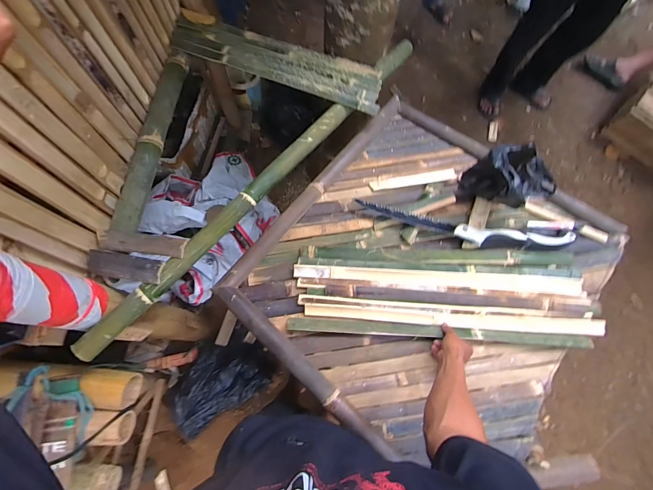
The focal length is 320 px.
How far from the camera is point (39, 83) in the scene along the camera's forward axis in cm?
64.2

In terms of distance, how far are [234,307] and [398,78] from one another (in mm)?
1879

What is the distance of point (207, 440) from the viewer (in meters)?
1.299

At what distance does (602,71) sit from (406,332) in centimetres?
210.3

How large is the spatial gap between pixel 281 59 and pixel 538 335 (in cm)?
108.8

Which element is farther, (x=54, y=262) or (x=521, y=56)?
(x=521, y=56)

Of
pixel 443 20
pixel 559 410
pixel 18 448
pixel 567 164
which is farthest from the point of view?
pixel 443 20

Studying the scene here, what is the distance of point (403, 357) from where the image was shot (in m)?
0.782

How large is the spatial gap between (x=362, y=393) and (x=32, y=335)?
2.535 ft

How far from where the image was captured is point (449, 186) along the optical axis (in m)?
0.945

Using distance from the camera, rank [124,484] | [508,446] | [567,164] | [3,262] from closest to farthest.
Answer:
[3,262], [508,446], [124,484], [567,164]

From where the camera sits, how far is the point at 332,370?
784mm

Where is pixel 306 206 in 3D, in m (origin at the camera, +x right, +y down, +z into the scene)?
(-0.056, -0.112, 0.920)

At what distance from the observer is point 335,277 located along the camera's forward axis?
0.849 metres

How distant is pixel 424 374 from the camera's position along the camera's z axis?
0.767 metres

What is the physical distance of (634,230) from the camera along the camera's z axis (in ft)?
5.110

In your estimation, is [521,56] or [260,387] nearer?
[260,387]

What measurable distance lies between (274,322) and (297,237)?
0.242 m

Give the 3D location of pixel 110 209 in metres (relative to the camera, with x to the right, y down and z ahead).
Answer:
(-0.583, -0.096, 0.860)

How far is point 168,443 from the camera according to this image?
1315 mm

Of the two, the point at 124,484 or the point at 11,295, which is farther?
the point at 124,484

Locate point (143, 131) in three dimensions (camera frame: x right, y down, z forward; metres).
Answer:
(-0.559, -0.347, 0.974)

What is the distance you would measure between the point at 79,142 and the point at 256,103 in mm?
1205
